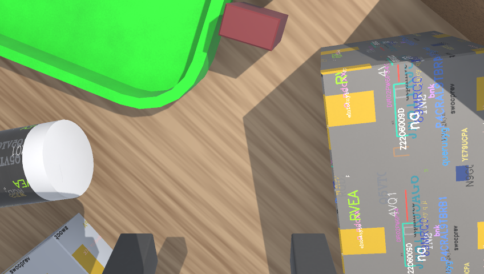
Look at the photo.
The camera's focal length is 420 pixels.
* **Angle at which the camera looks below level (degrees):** 69
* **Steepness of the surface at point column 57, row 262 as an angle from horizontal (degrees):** 0
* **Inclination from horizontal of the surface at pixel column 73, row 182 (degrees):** 90
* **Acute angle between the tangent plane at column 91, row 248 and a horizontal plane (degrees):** 90
